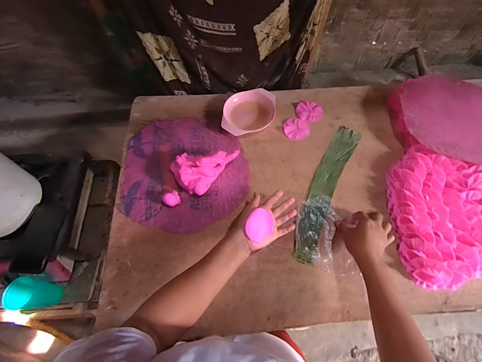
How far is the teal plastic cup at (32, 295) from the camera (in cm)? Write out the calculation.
Edges: (1, 294), (63, 291)
Physical span ≈ 16.7 cm
Span in the image = sqrt((63 - 1)^2 + (294 - 291)^2) = 62 px
Focal length ≈ 240 px
Distance = focal length * physical span / span in the image = 240 * 16.7 / 62 = 64.6 cm
